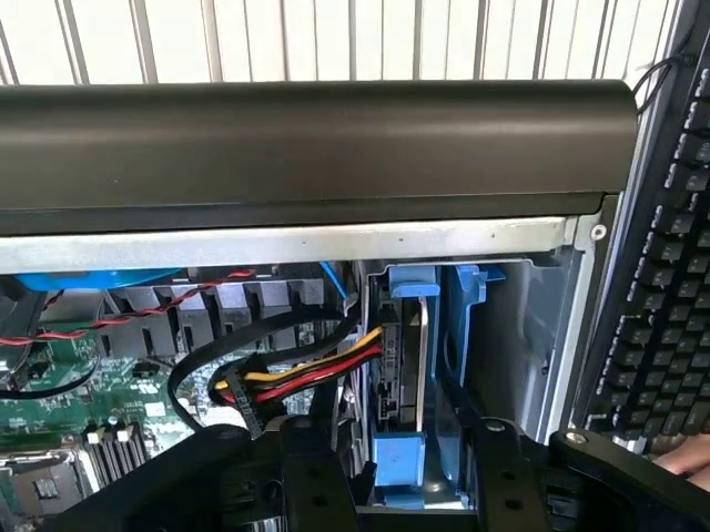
The blue carrier bracket located at (413, 280) lies at a distance from the spot at (628, 52) of about 9.8 inches.
The range from the camera to the blue carrier bracket located at (413, 280) is 5.9 inches.
The camera's distance to the disk located at (405, 355) comes out to 6.7 inches.
The straight-line distance between the disk located at (405, 355) and the keyboard located at (666, 278) is 9.5 inches.
The camera sees the keyboard located at (666, 278) at a depth of 11.9 inches.
